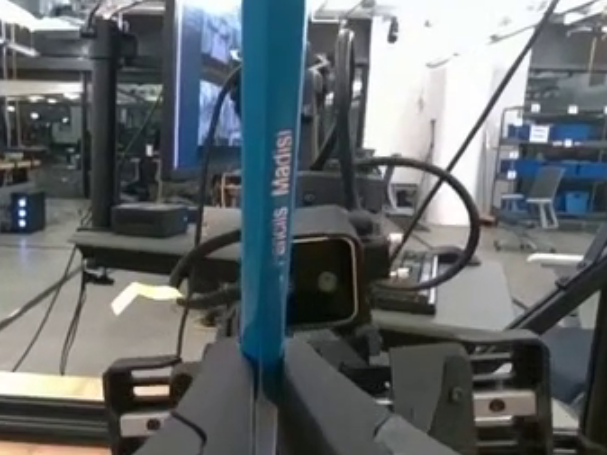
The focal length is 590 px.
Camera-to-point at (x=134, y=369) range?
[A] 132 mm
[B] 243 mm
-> [B] 243 mm
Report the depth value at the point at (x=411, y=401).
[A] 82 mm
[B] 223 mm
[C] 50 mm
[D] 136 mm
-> [B] 223 mm
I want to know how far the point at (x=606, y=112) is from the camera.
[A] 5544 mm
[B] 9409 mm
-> [A] 5544 mm
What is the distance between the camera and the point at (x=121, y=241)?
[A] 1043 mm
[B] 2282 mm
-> [A] 1043 mm
